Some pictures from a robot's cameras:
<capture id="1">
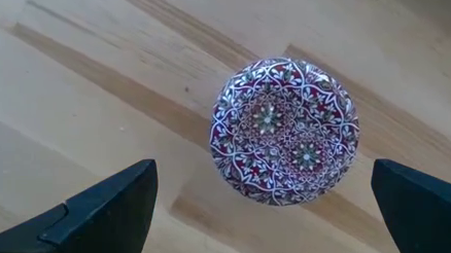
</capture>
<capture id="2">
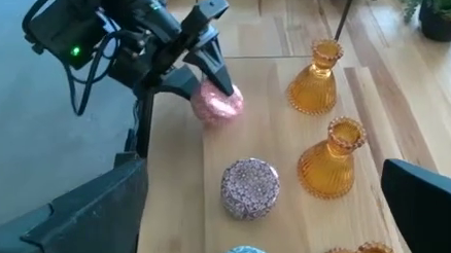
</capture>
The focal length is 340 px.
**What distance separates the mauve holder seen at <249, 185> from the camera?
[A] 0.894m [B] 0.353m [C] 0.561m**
B

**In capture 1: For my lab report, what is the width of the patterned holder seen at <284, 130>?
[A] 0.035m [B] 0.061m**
B

